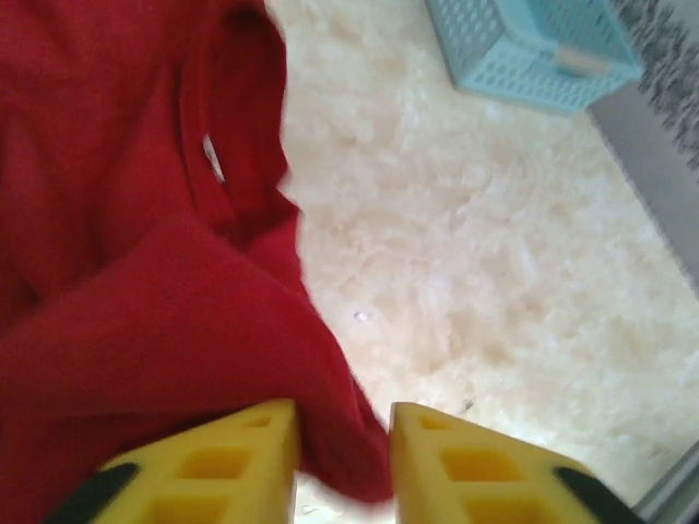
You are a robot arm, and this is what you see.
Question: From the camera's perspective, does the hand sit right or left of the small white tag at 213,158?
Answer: right

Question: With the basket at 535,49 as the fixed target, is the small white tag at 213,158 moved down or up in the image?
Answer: up

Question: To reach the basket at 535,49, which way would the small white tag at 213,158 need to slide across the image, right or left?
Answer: right

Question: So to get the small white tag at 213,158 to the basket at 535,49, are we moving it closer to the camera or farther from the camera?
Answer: farther

